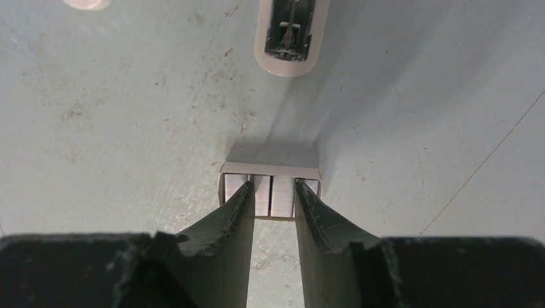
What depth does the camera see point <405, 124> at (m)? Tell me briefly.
Point <405, 124> sits 0.146m from the camera.

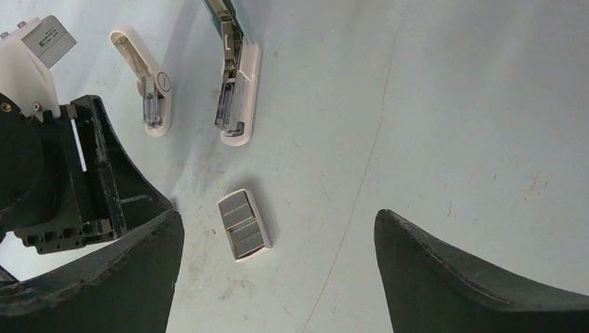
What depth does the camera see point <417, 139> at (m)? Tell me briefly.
Point <417, 139> sits 0.311m from the camera.

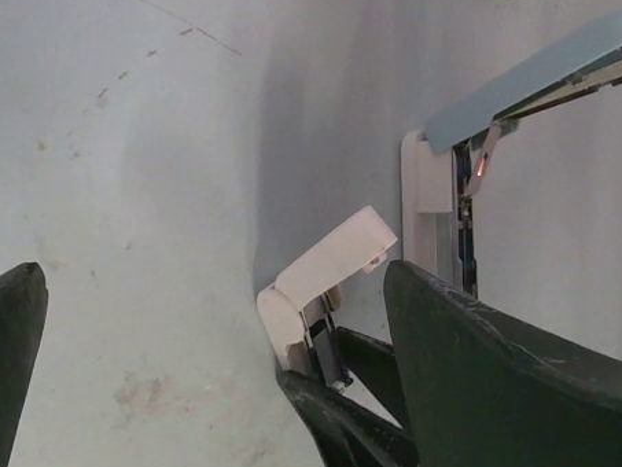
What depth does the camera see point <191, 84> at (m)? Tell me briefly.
Point <191, 84> sits 0.227m from the camera.

